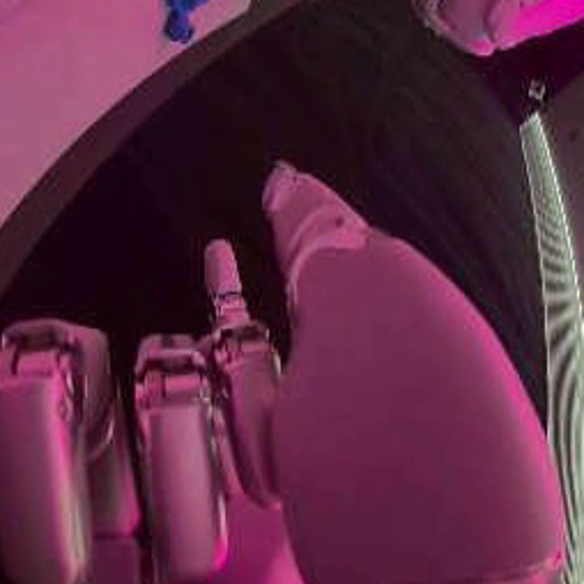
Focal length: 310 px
### From the camera's point of view, is the surface at x=118, y=49 or the surface at x=523, y=77 farther away?
the surface at x=523, y=77

### Could you estimate how far the surface at x=65, y=86 is from the camera?
153 mm

### What's the distance from my viewpoint to the surface at x=113, y=44?
174 mm

### Is the surface at x=173, y=1 nearer than 400 mm to the camera or not? (yes/no)
yes

### How far would I have to move to get from the surface at x=173, y=1 to the surface at x=65, y=86 in a straight line?
96 mm

### How much distance separates the camera from the surface at x=527, y=67?
1976 mm

### The surface at x=79, y=12 to the surface at x=118, y=49, how far?
56 mm

